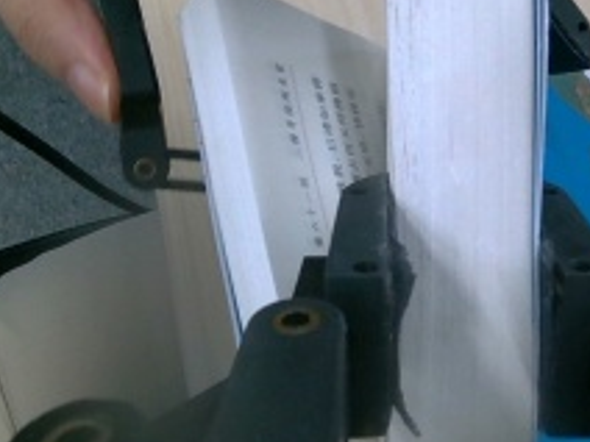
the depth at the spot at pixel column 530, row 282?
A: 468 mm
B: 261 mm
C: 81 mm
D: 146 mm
C
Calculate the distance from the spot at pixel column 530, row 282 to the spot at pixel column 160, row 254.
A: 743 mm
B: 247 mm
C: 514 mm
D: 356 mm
D
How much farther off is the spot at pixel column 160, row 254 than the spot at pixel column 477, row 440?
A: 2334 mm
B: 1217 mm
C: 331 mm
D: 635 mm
C
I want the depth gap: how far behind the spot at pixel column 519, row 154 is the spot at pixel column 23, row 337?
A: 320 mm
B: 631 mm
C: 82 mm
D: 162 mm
A
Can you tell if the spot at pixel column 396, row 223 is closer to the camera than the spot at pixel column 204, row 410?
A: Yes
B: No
B
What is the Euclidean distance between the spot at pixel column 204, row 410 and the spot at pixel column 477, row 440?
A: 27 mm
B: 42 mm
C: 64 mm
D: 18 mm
B
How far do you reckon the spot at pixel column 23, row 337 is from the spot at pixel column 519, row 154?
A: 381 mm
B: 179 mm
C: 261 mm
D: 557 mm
A
